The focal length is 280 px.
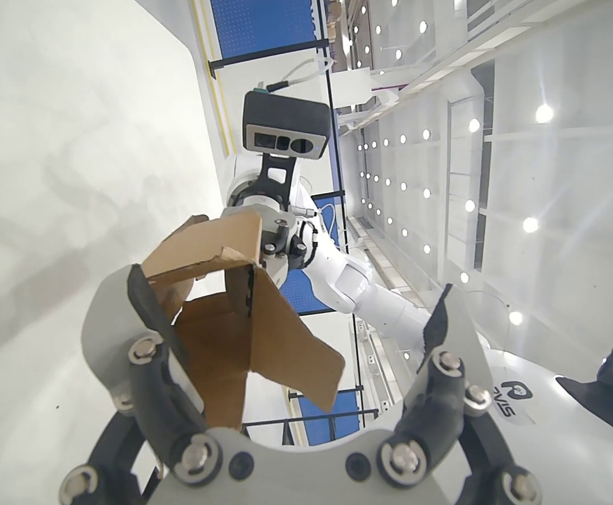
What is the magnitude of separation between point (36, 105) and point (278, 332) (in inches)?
11.61

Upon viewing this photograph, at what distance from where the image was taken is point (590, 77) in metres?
2.800

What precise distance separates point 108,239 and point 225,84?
10.085 ft

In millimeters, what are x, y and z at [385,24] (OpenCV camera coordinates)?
(1562, -4494, 5505)

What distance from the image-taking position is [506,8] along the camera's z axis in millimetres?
3164

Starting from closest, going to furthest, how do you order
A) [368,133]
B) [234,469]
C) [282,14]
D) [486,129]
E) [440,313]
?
[234,469] < [440,313] < [282,14] < [486,129] < [368,133]

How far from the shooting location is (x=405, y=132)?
243.32 inches

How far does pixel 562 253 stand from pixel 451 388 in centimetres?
468.8

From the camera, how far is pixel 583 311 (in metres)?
3.239

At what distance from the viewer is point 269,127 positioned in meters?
0.207

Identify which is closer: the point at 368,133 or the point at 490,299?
the point at 490,299

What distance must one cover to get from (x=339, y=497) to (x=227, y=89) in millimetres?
3355

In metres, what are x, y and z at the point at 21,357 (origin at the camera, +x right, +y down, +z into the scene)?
(-0.215, 0.078, 0.184)

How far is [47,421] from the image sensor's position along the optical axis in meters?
0.192

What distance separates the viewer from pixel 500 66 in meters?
3.841

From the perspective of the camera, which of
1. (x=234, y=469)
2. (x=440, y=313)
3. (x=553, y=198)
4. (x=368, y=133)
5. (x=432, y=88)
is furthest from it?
(x=368, y=133)

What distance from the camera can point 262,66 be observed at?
2.734m

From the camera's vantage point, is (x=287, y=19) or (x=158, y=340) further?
(x=287, y=19)

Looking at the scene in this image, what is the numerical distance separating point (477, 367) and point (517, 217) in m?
4.973

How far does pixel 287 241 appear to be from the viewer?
242 mm

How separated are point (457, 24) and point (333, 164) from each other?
318.7 cm

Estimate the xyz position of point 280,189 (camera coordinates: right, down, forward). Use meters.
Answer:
(-0.028, -0.069, 0.304)

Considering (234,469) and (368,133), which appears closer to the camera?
(234,469)
